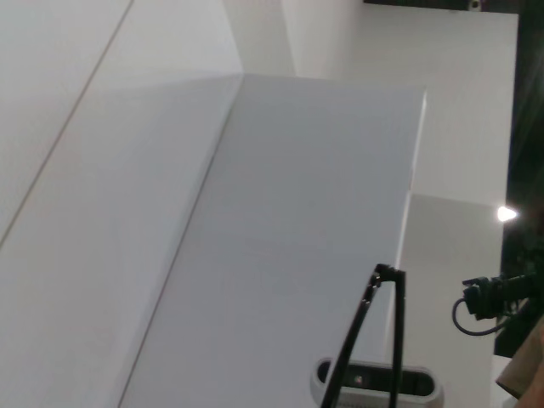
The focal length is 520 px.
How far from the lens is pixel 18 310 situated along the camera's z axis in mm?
574

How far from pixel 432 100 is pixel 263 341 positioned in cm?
176.2

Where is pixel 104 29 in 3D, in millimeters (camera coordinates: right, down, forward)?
(-201, -219, 647)

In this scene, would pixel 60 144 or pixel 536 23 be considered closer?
pixel 60 144

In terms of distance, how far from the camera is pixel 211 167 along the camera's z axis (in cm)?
98.5

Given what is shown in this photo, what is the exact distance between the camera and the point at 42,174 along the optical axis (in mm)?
581

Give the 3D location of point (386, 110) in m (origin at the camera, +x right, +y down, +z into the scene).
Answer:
(0.232, -0.185, 1.004)

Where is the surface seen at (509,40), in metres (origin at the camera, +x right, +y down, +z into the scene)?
(1.109, -0.759, 2.386)

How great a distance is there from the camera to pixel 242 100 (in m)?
1.057

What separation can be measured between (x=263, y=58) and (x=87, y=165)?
27.67 inches

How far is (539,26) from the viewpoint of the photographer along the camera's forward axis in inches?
120.64

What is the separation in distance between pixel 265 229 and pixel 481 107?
1679mm

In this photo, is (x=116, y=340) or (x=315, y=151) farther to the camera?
(x=315, y=151)

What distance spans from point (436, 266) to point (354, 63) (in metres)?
1.035

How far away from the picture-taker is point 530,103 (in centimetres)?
358.1

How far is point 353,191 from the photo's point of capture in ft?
3.037

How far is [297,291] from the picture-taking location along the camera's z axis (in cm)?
85.1

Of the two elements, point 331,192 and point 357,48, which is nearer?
point 331,192

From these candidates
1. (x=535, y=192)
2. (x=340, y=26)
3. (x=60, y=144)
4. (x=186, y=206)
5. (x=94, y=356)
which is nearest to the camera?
(x=60, y=144)

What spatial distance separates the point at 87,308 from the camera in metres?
0.694

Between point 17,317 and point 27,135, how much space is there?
0.199 metres

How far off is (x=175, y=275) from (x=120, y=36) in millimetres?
400

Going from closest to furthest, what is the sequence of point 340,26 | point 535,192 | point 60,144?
point 60,144 → point 340,26 → point 535,192
